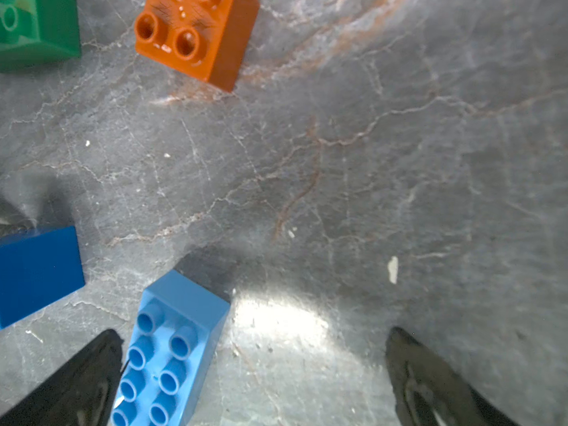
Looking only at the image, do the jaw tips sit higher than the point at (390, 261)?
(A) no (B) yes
A
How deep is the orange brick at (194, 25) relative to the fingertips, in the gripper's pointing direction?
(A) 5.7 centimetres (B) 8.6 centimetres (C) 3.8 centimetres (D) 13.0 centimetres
C
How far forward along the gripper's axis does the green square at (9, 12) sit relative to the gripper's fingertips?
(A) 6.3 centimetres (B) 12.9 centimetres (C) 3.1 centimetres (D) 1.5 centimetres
A
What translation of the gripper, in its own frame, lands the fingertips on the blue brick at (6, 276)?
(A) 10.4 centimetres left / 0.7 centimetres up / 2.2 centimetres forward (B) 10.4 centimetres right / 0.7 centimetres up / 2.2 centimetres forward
A
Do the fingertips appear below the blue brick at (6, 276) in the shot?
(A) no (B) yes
B
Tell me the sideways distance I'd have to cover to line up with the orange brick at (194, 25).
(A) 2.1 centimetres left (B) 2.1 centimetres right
A
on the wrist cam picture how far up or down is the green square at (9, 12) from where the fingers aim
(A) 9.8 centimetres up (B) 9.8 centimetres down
A
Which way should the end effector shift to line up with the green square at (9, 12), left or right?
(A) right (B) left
B
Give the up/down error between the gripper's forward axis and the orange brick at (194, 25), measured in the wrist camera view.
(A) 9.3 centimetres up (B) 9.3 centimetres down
A
